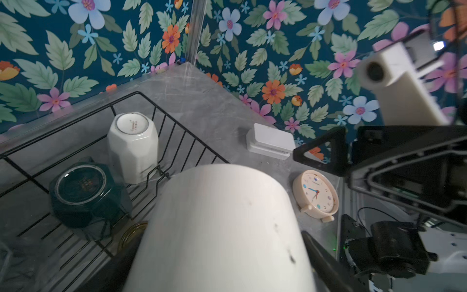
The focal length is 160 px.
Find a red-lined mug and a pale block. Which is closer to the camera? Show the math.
Red-lined mug: pixel (222, 227), depth ≈ 5.9 cm
Pale block: pixel (270, 141), depth ≈ 47.6 cm
Compare the depths: 5.9 < 47.6
Closer: red-lined mug
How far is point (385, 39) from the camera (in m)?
0.402
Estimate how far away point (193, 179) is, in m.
0.078
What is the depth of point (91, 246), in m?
0.262
